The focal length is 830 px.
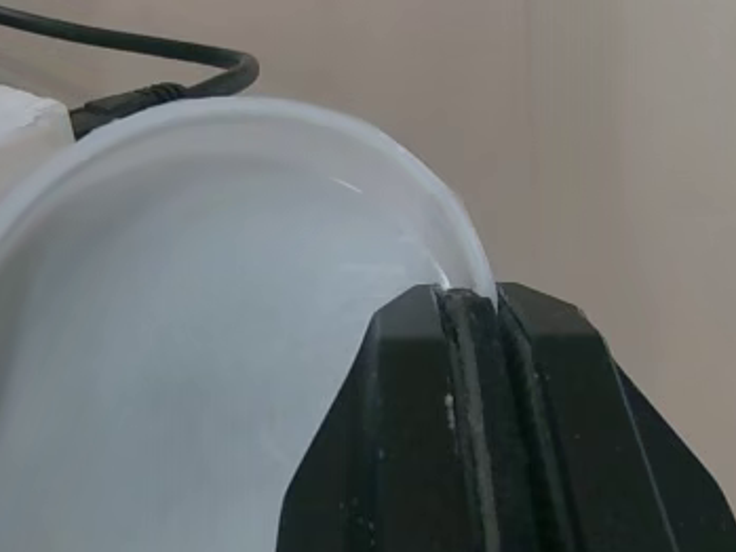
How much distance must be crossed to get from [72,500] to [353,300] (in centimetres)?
4.1

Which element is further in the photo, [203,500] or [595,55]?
[595,55]

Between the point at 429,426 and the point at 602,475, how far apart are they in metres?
0.014

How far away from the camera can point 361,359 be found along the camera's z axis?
0.255 ft

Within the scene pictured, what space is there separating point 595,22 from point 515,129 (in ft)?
0.340

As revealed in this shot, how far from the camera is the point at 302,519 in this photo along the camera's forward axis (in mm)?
64

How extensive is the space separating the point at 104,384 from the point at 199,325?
0.013 metres

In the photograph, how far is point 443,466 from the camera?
0.205 ft

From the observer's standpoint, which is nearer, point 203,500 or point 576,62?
point 203,500

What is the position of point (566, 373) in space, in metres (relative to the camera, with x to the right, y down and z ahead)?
(0.017, 0.008, 0.071)

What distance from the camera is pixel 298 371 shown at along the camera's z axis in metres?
0.108

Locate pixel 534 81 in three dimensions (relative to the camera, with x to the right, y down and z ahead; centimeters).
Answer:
(7.9, -9.2, 38.3)

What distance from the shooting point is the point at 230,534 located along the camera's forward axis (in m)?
0.104

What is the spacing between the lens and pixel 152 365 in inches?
4.16

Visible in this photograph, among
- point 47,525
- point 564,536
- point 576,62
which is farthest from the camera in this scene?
point 576,62

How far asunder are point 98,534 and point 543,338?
0.192 ft

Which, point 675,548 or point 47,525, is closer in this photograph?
point 675,548

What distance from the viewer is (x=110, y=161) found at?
98 mm

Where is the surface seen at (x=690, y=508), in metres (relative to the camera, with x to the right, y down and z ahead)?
(0.025, 0.018, 0.063)

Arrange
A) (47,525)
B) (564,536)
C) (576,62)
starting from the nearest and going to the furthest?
(564,536)
(47,525)
(576,62)

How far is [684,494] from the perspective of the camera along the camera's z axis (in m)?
0.064

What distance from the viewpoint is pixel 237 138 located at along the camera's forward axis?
104 mm
